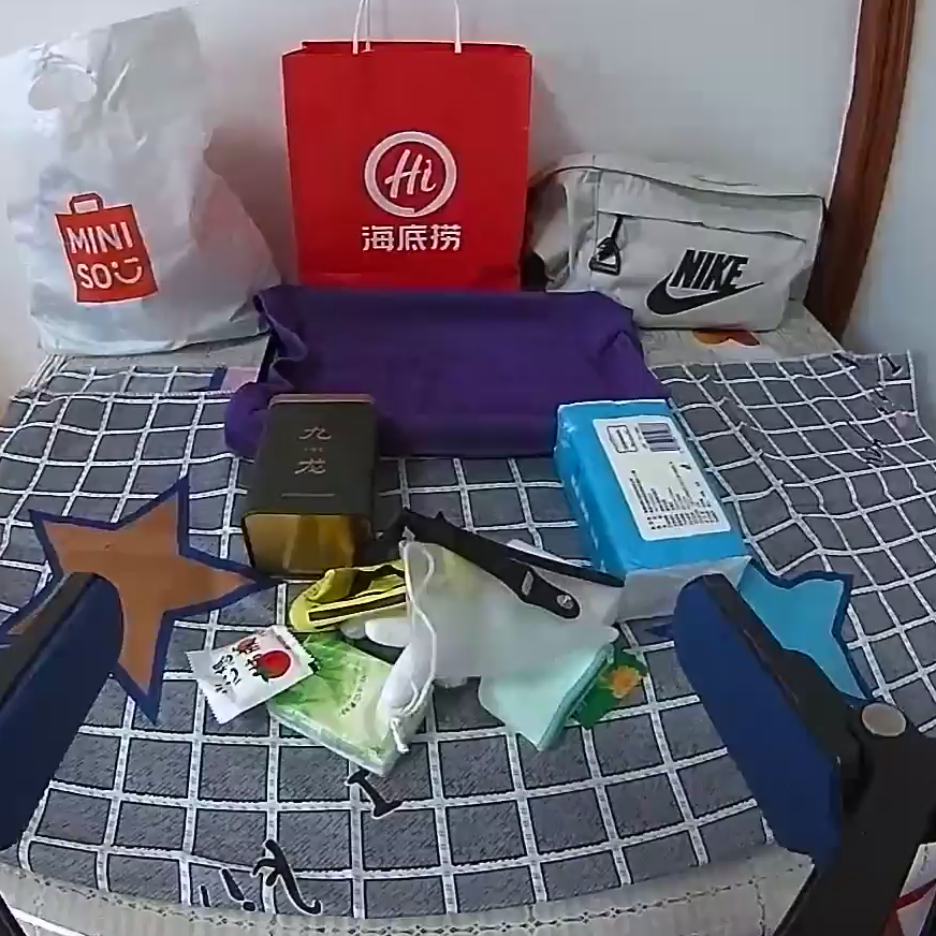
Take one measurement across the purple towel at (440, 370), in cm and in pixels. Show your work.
Actual size ≈ 33.8 cm
Endpoints: (260, 371), (647, 369)
Size in the image = √((647 − 260)² + (371 − 369)²) = 387 px
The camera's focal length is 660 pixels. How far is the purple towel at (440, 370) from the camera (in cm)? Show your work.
Distance = focal length × actual size / size in the image = 660 × 33.8 / 387 = 57.6 cm
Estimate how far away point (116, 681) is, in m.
0.338
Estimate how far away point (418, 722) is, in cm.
31.3
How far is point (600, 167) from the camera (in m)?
0.615
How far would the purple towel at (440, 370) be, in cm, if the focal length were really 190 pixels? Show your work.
Distance = focal length × actual size / size in the image = 190 × 33.8 / 387 = 16.6 cm
